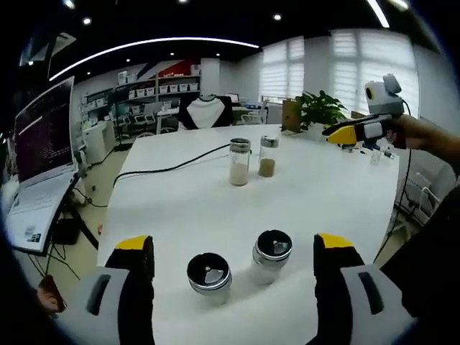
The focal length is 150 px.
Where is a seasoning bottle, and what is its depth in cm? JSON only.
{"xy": [269, 144], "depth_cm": 42.3}
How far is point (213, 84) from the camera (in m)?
4.41
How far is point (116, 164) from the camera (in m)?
2.15
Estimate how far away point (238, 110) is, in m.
2.95
